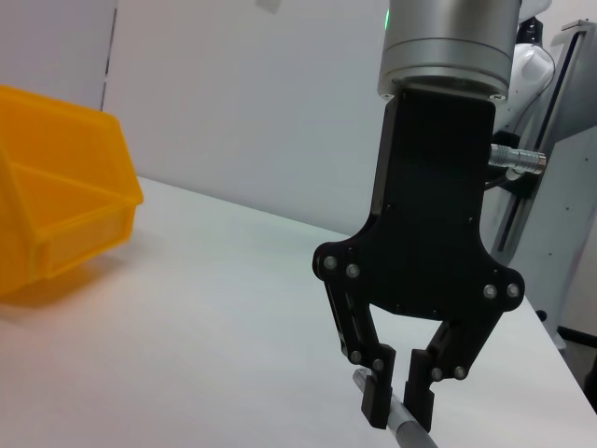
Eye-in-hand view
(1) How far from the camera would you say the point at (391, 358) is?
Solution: 0.242m
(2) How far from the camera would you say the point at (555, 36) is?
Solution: 1.912m
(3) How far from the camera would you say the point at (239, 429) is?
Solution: 0.312m
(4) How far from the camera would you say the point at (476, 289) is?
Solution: 0.237m
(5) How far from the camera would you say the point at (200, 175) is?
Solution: 0.787m
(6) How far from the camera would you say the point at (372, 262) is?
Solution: 0.233m
